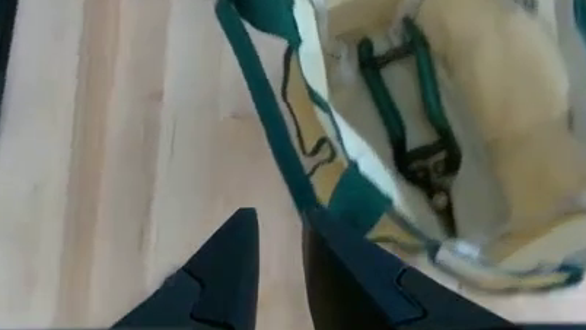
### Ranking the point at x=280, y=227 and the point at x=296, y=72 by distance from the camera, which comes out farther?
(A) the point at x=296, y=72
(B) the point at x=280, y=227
B

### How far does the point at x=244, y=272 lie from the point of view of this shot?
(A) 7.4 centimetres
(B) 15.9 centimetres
A

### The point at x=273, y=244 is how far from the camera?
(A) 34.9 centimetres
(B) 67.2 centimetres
A

